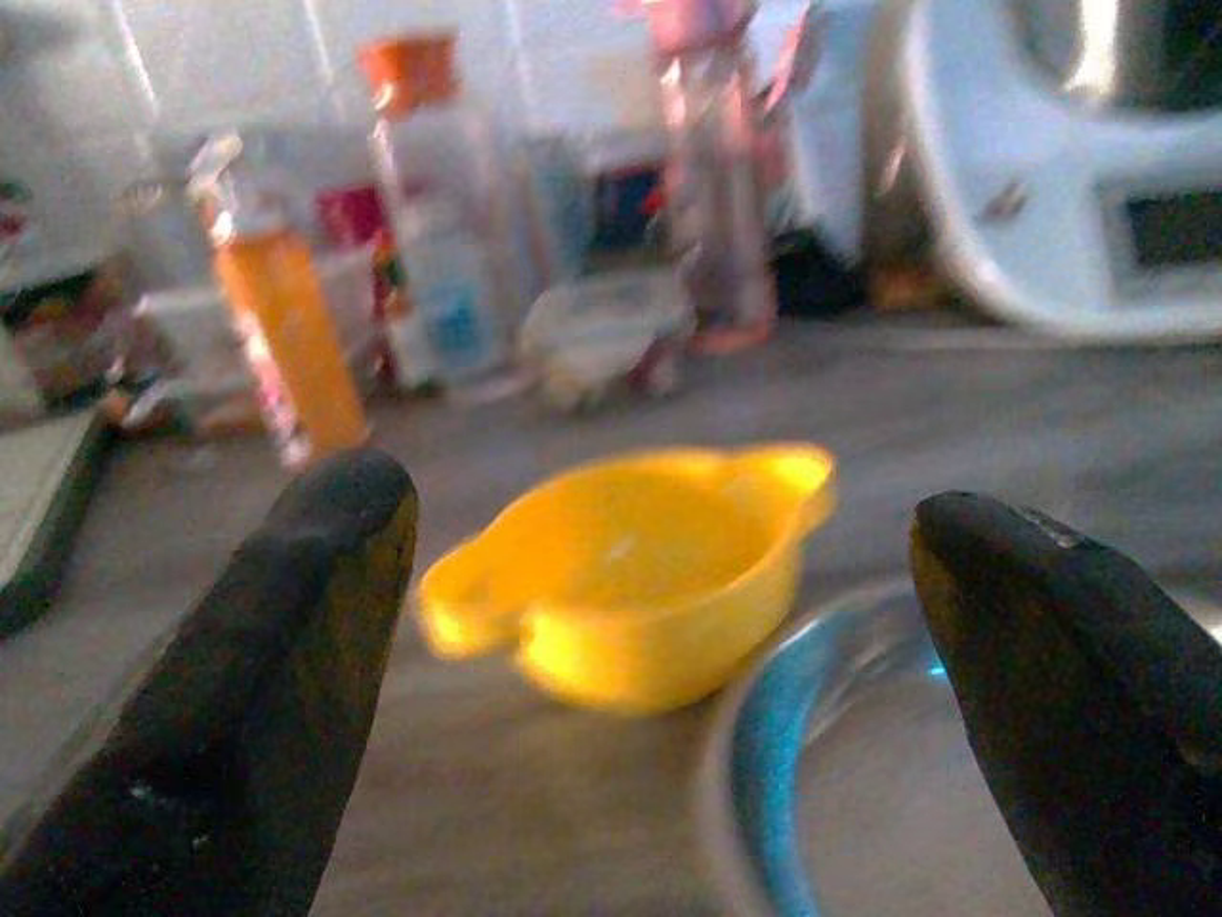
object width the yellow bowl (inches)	4.7
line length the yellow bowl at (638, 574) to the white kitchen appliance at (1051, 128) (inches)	15.6
